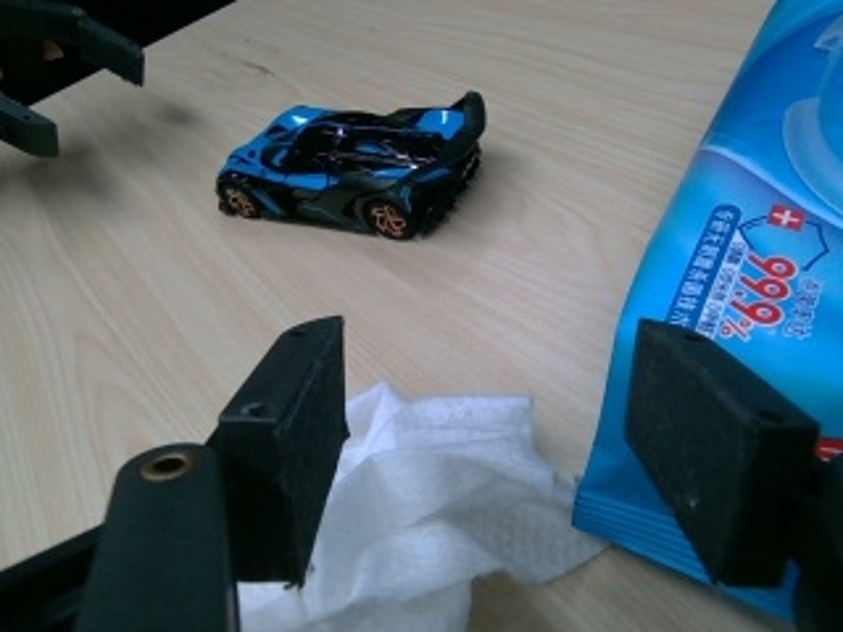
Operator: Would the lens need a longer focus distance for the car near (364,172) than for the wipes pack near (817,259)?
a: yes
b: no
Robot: a
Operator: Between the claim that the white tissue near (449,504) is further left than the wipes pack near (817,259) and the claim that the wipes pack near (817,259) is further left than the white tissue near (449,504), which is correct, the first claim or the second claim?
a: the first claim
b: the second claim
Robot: a
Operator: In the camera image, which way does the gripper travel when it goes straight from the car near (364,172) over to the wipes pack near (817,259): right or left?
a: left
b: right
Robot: b
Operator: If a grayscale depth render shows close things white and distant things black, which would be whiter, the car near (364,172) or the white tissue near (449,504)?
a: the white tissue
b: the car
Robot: a
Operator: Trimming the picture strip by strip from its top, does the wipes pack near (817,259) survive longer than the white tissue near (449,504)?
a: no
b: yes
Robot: a
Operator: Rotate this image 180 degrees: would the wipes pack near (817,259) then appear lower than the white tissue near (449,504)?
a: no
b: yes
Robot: b
